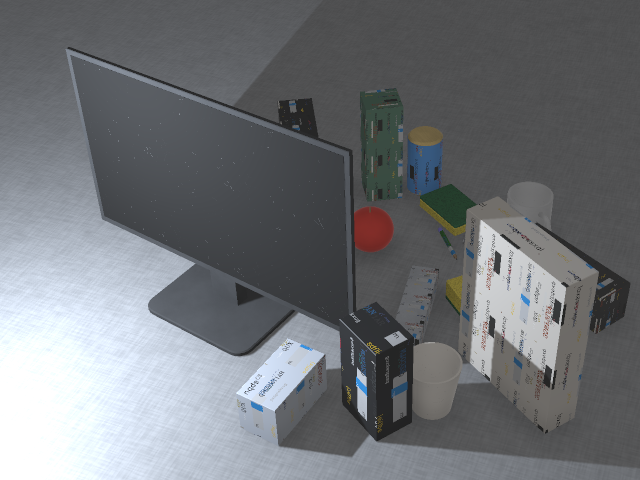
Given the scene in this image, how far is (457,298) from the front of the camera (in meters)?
1.68

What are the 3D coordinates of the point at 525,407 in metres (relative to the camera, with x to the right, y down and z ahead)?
(0.303, 0.247, 1.507)

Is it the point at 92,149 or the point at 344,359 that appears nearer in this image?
the point at 344,359

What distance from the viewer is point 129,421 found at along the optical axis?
1538 mm

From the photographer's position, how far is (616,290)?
161.6cm

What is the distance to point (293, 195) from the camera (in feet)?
4.79

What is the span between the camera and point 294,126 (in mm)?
1793

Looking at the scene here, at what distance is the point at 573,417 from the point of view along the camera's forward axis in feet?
4.94

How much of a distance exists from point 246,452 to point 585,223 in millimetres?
789

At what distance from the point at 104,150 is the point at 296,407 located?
1.795 feet

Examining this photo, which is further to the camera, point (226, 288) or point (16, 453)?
point (226, 288)

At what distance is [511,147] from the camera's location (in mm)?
2082

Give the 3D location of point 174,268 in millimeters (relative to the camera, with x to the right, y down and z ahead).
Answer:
(-259, 51, 1819)

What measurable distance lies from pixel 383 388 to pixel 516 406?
0.763 feet

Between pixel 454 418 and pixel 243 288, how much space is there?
0.42m

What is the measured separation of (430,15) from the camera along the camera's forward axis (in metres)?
2.57

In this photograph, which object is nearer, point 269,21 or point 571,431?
point 571,431
